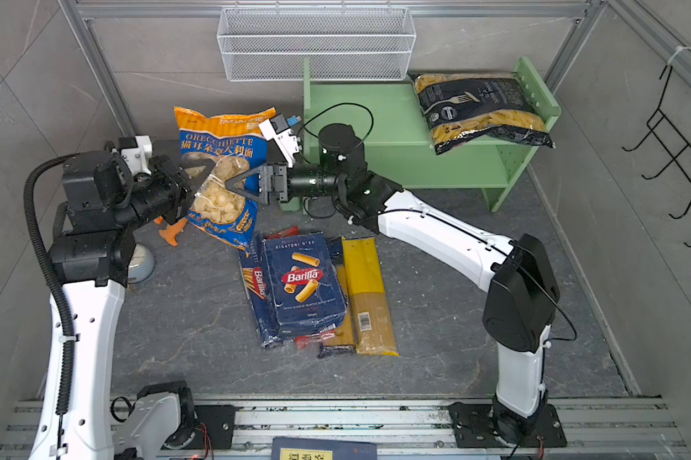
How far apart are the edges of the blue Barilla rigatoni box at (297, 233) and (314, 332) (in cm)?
21.2
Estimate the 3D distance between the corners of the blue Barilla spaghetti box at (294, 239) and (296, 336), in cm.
20.3
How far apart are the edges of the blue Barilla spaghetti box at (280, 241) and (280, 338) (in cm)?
20.0
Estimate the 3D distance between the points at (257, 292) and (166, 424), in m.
0.314
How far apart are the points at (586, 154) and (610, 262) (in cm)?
25.7
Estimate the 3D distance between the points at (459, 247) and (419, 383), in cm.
42.4
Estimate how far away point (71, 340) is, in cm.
41.0
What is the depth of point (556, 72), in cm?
105.9
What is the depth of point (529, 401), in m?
0.610
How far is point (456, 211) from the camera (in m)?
1.069
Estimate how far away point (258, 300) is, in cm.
87.5
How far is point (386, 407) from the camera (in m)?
0.785
